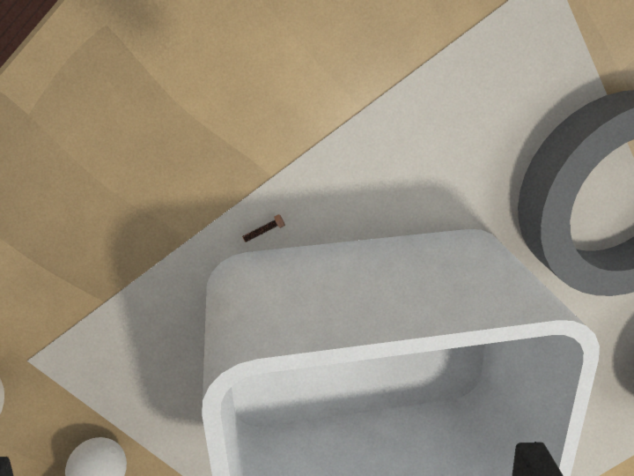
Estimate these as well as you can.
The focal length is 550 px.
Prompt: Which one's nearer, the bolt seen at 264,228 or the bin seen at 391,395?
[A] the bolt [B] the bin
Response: A

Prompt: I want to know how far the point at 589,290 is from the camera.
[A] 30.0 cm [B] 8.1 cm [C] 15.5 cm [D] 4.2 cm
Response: A

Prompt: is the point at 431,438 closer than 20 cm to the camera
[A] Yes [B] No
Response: B

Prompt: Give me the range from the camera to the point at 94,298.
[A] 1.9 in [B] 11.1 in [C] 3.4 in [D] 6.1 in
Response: B

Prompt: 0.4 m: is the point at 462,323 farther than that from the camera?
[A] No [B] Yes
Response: A

